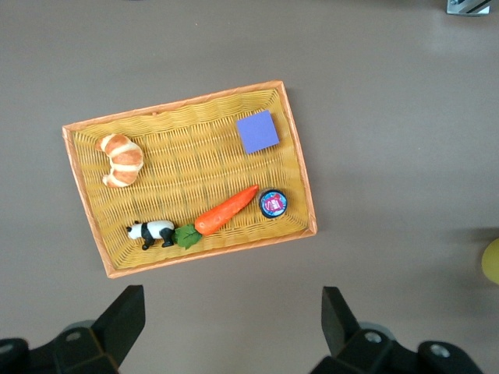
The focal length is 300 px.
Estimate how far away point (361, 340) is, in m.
0.104
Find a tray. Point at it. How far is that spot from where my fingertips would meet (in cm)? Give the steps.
Where the fingertips would meet: pixel (233, 304), depth ≈ 16.4 cm
Tray: pixel (196, 160), depth ≈ 59.3 cm
Forward = object depth - fingertip depth = 59.3 - 16.4 = 42.9 cm
Right of the fingertips ≈ -9.9 cm
Down from the fingertips ≈ -12.1 cm
Total distance = √(forward² + right² + down²) = √(42.9² + (-9.9)² + (-12.1)²) = 45.7 cm
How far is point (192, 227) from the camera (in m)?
0.576
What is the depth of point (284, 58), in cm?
58.1
